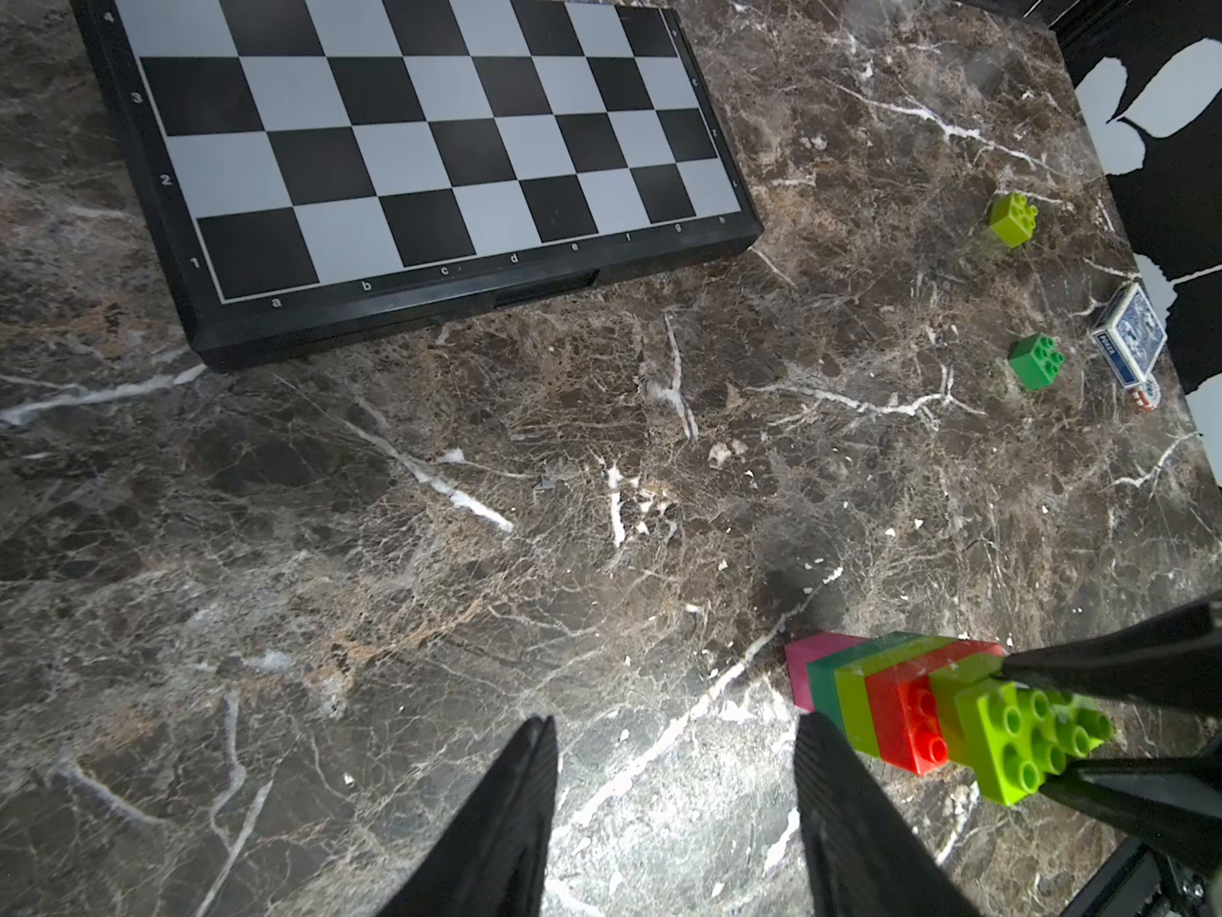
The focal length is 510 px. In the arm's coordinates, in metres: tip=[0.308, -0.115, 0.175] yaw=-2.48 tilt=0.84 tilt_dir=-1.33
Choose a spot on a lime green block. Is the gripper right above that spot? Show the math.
Lime green block: at (851, 673)
Spot straight below the gripper: (522, 656)
Error right in the picture ≈ 0.133 m
Error up in the picture ≈ -0.006 m
Picture right, in the arm's axes = (cos(yaw), sin(yaw)) = (cos(-2.48), sin(-2.48)) = (-0.789, -0.614)
Picture up, in the arm's axes = (-sin(yaw), cos(yaw)) = (0.614, -0.789)
Move = error right × picture right + error up × picture up = 0.133 × (-0.789, -0.614) + (-0.006) × (0.614, -0.789) = (-0.109, -0.077) m
Goal = tip + move = (0.308, -0.115) + (-0.109, -0.077) = (0.199, -0.192) m
Distance to move = √((-0.109)² + (-0.077)²) = 0.133 m
Lined up (within 0.02 m)? 0.133 ≥ 0.02, so no
